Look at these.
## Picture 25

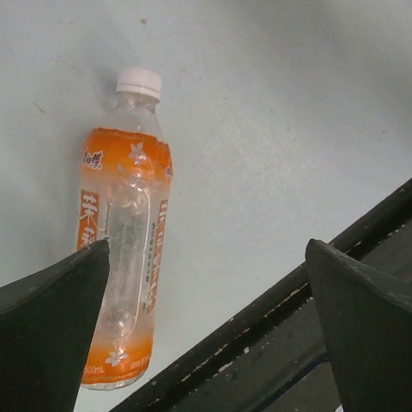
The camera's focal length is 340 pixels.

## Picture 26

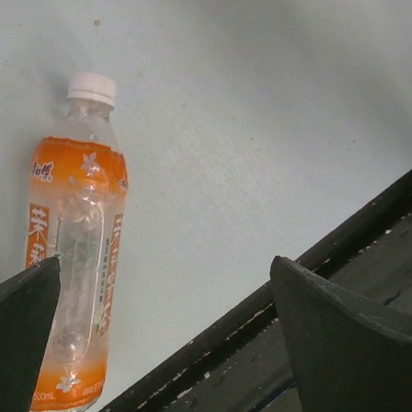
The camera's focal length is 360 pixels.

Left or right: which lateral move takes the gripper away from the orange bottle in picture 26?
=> right
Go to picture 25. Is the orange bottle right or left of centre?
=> left
